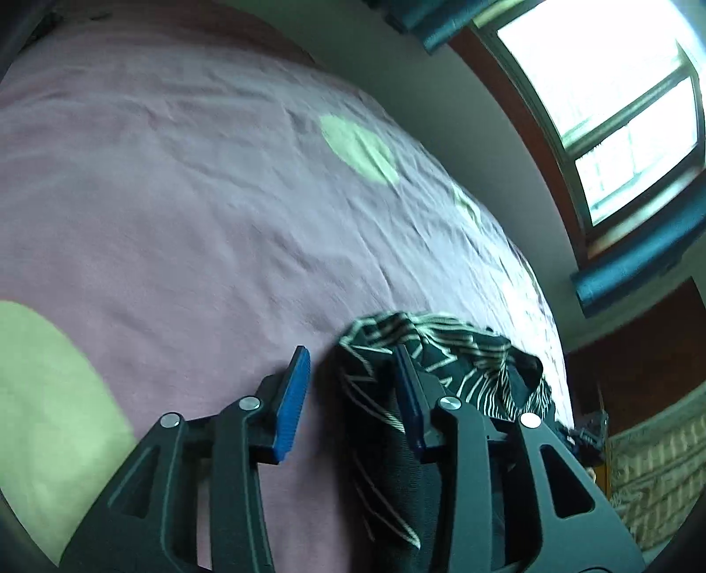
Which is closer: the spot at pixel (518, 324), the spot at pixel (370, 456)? The spot at pixel (370, 456).
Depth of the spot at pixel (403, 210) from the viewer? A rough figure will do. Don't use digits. Twenty-seven centimetres.
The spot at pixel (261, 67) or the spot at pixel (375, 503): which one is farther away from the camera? The spot at pixel (261, 67).
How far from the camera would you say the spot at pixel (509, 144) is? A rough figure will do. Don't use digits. Fifty-four centimetres.
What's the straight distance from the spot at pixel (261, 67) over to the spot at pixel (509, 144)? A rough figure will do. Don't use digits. Sixty-one centimetres.
